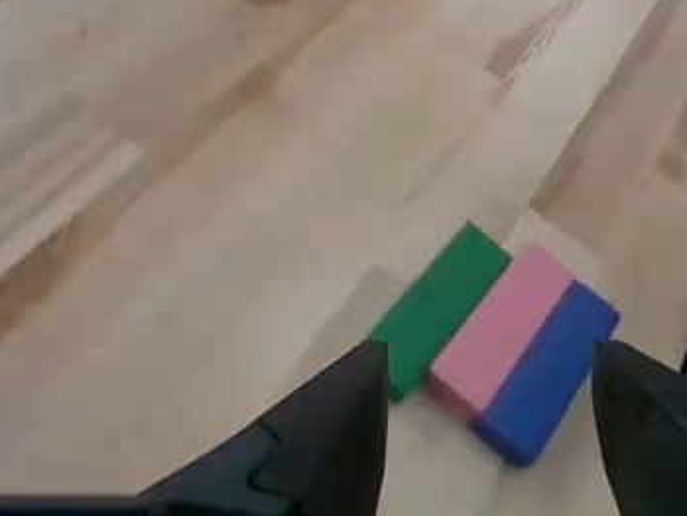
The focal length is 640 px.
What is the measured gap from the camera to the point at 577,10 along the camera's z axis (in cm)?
35.1

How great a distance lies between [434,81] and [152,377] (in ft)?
0.599

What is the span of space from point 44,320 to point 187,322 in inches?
1.76

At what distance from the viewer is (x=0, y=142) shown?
25.1 centimetres

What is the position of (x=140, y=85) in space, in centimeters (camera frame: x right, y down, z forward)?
(-8.1, -7.0, 27.2)

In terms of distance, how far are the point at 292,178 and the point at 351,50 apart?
0.255ft

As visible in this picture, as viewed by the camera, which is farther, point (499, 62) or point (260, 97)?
point (499, 62)

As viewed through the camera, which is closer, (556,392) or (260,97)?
(556,392)

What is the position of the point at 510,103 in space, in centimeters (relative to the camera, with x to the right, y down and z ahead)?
(8.3, -7.7, 31.0)

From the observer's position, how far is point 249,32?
29.5 cm

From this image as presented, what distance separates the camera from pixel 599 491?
0.234 meters

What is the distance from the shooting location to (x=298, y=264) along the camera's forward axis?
0.825ft

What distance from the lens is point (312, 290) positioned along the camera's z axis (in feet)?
0.814

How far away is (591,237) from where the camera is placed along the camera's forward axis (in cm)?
28.4

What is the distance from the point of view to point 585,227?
0.286 m

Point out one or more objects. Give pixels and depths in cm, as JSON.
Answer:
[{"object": "blue bar", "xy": [548, 377], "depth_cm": 23.4}]

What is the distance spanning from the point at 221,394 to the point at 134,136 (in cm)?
10.8

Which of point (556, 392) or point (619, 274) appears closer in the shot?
point (556, 392)
